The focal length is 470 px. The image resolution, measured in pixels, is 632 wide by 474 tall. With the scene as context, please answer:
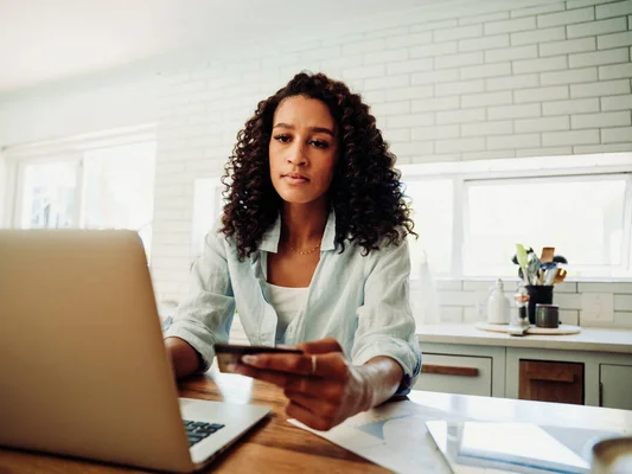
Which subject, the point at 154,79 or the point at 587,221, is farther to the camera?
the point at 154,79

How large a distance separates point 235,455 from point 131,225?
11.6 ft

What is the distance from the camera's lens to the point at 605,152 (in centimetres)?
227

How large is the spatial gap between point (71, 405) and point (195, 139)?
9.52 ft

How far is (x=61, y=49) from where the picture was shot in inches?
128

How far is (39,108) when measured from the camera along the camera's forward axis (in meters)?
3.97

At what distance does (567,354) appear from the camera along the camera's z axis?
1.78m

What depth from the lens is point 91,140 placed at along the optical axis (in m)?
3.86

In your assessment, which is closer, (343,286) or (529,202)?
(343,286)

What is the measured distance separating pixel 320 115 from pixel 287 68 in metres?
1.83

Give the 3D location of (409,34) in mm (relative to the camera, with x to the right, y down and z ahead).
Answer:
(533, -1151, 2698)

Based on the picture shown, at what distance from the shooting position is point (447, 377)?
1914 millimetres

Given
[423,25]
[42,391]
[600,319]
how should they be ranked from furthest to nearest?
[423,25] > [600,319] > [42,391]

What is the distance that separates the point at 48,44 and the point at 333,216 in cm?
288

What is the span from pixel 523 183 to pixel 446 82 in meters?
0.70

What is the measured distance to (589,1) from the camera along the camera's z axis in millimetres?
2379

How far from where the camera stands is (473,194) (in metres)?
2.74

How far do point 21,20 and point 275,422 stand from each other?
10.7ft

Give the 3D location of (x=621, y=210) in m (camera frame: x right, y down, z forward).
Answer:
(1.60, -0.14, 2.47)

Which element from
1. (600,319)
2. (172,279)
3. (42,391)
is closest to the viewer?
(42,391)

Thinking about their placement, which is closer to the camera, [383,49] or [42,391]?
[42,391]

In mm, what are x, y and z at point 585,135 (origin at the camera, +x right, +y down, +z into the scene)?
(1314, -495, 2314)

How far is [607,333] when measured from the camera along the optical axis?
201cm
